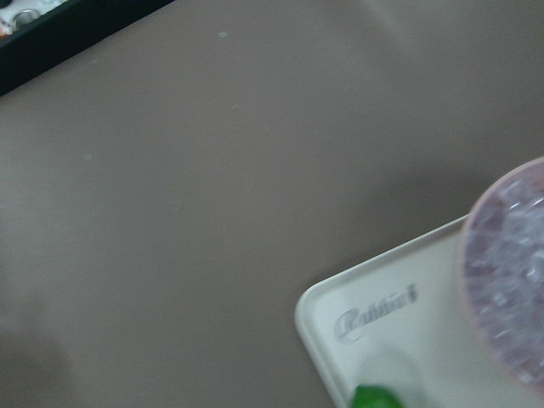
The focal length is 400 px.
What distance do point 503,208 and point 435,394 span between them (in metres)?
0.166

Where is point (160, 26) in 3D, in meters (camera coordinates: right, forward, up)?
(-0.130, 0.460, 0.209)

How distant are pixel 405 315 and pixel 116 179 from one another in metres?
0.314

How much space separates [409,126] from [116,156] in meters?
0.308

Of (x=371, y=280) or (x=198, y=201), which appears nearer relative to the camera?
(x=371, y=280)

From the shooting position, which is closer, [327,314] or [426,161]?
[327,314]

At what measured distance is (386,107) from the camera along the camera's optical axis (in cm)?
41.5

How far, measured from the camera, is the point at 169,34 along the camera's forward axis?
45.6 centimetres

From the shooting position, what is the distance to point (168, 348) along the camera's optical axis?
1.195ft

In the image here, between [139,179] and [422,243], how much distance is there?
0.939ft

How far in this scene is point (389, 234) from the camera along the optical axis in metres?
0.379

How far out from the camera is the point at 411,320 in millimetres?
351

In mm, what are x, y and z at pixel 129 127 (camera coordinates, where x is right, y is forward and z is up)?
(-154, 427, 86)

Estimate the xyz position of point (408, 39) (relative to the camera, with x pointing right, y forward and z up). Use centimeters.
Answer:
(15.0, 43.5, 18.4)

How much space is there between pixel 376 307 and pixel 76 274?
11.39 inches

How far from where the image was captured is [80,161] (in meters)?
0.421

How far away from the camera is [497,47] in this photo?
42.6cm

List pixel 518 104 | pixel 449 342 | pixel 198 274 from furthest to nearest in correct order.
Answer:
pixel 518 104 > pixel 198 274 > pixel 449 342

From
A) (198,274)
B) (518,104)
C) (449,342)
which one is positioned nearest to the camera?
(449,342)

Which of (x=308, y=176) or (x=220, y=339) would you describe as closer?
(x=220, y=339)

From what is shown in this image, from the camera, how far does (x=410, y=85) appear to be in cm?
42.0

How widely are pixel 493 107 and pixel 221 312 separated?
343 millimetres

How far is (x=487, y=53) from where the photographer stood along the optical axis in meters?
0.425
